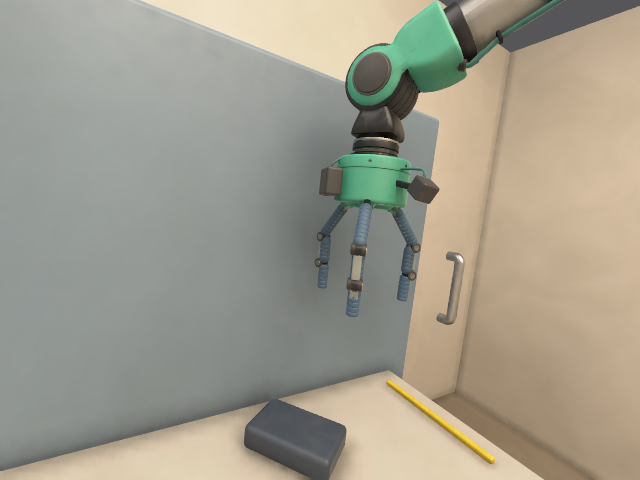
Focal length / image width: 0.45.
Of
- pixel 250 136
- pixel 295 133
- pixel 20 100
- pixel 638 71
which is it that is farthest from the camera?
pixel 638 71

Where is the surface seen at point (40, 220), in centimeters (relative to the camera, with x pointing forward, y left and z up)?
(34.0, 31.5, 2.2)

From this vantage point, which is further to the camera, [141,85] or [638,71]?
[638,71]

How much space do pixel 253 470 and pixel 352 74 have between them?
52.7cm

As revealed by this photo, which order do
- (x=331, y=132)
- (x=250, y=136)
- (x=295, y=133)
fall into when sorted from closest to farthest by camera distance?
1. (x=250, y=136)
2. (x=295, y=133)
3. (x=331, y=132)

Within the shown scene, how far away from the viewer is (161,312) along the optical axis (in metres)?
0.42

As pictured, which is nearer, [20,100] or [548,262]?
[20,100]

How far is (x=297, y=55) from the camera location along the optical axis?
1141 mm

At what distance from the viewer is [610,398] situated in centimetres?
140.0

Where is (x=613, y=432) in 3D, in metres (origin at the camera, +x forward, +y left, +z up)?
(1.387, -1.350, -0.885)

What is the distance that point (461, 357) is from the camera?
6.652 ft

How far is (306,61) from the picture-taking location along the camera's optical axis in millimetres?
1163

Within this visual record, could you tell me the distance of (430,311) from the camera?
1.79 meters

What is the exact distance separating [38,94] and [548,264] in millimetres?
2036

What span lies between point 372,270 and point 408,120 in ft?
1.02

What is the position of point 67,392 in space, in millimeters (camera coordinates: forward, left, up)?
(376, 314, -190)

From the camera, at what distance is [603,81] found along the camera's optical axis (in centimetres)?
146.7

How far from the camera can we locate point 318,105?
50.0cm

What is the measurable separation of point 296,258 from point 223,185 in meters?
0.17

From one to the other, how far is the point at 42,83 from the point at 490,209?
2094 millimetres

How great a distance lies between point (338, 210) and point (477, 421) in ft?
6.35

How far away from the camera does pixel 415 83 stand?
0.39 m

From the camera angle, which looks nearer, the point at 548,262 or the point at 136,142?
the point at 136,142
